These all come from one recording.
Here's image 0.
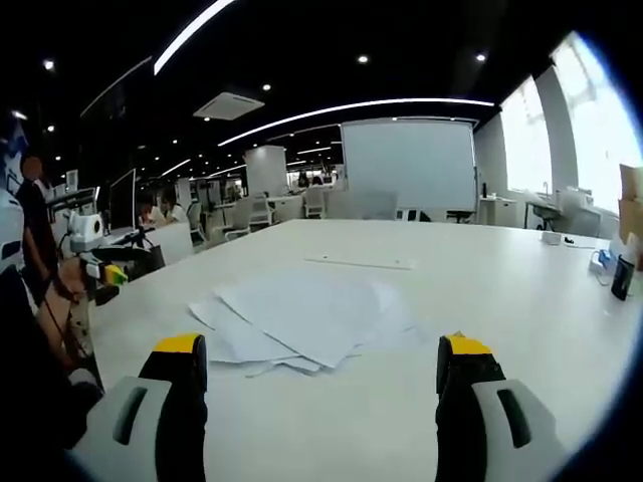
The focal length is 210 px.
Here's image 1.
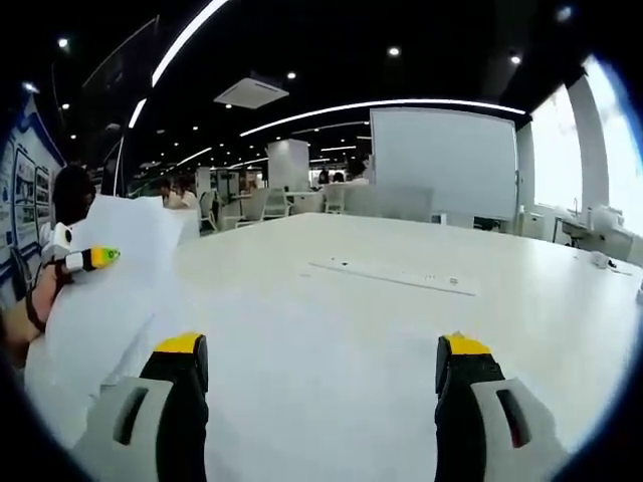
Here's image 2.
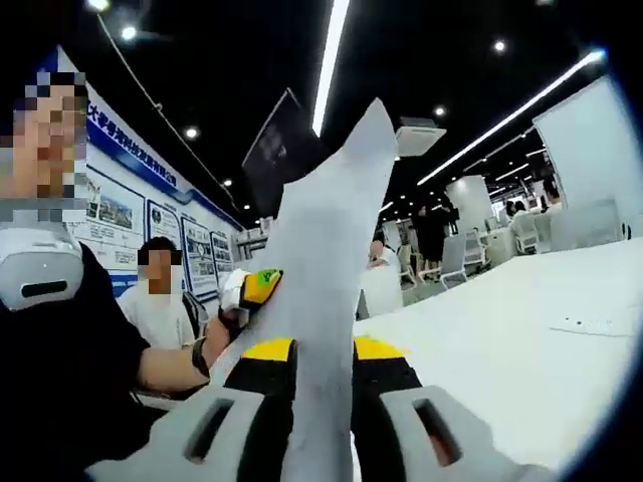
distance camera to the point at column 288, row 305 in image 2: 17.3 cm
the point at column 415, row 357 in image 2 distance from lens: 29.6 cm
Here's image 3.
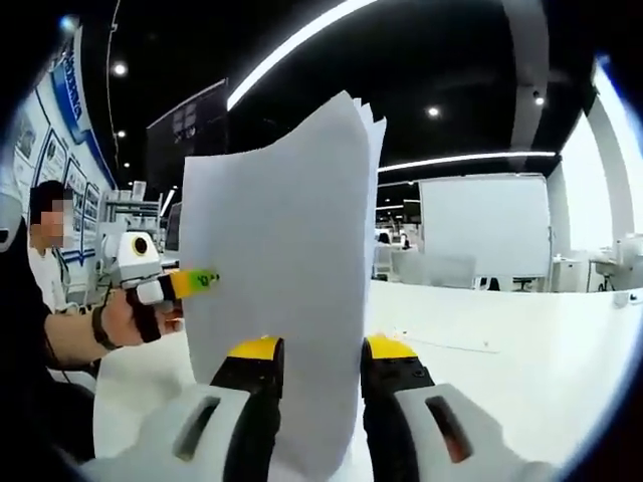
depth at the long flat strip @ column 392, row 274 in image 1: 34.5 cm
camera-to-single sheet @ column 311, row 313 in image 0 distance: 33.4 cm
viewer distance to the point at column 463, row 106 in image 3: 201.5 cm
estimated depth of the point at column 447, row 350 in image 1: 8.1 cm
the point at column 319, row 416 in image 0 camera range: 15.5 cm
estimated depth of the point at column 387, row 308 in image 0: 32.7 cm
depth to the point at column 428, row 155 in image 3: 359.5 cm
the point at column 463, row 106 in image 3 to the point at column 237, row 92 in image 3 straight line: 294.4 cm
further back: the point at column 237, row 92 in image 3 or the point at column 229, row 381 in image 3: The point at column 237, row 92 in image 3
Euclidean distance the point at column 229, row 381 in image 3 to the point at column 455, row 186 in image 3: 136.5 cm
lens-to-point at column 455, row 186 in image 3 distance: 106.0 cm
